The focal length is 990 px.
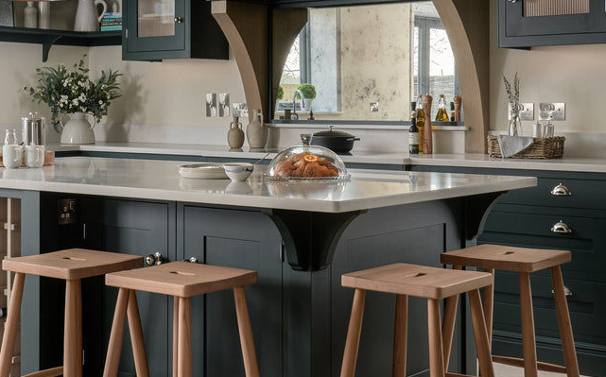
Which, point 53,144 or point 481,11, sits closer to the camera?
point 481,11

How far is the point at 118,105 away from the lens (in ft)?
22.7

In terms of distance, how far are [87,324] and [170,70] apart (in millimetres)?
3454

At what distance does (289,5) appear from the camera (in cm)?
598

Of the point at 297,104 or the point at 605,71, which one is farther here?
the point at 297,104

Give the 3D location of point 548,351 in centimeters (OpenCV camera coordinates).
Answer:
(111, 73, 462)

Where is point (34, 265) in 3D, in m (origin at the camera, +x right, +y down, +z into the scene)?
(-0.82, 0.24, 3.01)

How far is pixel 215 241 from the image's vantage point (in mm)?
3181

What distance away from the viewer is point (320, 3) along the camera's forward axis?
5.85m

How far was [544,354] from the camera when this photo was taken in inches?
183

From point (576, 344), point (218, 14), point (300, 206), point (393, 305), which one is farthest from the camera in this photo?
point (218, 14)

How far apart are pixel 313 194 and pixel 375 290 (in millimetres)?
326

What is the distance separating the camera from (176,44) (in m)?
6.08

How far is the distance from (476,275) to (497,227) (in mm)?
1868

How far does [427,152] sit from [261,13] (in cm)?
146

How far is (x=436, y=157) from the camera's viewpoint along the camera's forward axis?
16.2 ft

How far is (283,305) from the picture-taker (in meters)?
3.00

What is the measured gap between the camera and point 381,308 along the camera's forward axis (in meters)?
3.25

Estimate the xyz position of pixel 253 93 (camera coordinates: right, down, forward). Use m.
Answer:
(-0.30, -0.59, 6.08)

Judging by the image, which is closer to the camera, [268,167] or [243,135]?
[268,167]

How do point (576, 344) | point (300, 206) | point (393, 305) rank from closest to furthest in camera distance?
point (300, 206), point (393, 305), point (576, 344)

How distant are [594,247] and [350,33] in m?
2.00

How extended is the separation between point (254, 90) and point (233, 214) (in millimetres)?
3039
